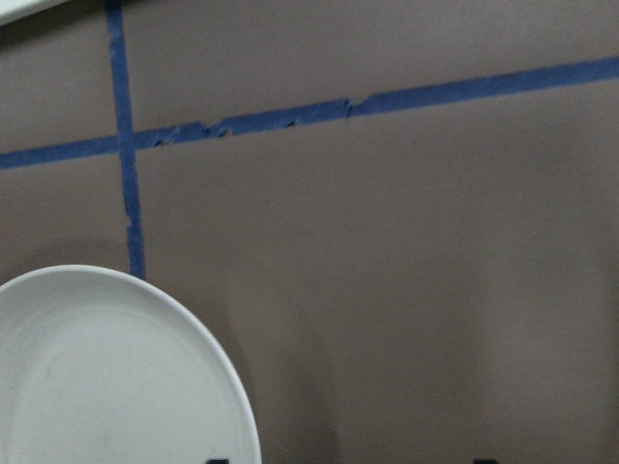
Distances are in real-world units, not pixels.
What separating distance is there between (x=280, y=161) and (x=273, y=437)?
0.487ft

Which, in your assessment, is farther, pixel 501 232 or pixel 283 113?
pixel 283 113

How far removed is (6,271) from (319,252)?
0.20 m

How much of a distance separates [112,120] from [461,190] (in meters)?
0.20

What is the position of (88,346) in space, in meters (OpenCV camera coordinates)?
(-0.129, 0.067, 0.259)

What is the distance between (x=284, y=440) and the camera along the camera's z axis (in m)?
0.24

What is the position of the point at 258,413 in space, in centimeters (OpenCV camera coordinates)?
(-2.8, 9.9, 24.3)

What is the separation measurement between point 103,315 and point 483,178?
21.9 cm

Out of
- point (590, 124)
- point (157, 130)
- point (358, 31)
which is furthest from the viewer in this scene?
point (157, 130)

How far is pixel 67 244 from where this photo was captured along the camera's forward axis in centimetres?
26.5

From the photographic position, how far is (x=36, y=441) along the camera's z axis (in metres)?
0.27

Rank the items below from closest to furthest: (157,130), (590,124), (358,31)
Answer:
(590,124), (358,31), (157,130)

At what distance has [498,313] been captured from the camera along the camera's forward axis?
0.22 m

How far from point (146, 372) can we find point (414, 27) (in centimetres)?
23.3

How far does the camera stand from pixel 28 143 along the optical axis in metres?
0.27

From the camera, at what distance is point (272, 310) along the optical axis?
240 millimetres

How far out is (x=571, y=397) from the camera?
0.697ft

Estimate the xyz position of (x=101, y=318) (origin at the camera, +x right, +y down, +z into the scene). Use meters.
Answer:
(-0.120, 0.050, 0.256)

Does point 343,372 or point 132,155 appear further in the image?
point 132,155

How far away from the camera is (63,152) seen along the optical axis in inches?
10.38

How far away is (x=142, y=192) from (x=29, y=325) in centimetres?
10.2

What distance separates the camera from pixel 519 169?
21.4cm

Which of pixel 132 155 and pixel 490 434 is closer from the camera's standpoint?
pixel 490 434
